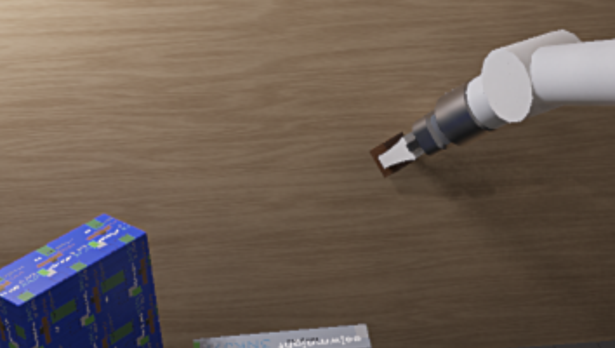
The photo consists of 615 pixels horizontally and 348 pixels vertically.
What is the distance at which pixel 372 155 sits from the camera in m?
1.278

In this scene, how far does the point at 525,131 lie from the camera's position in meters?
1.310

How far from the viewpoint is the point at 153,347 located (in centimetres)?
108.6

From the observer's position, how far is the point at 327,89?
50.04 inches

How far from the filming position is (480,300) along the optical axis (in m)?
1.420
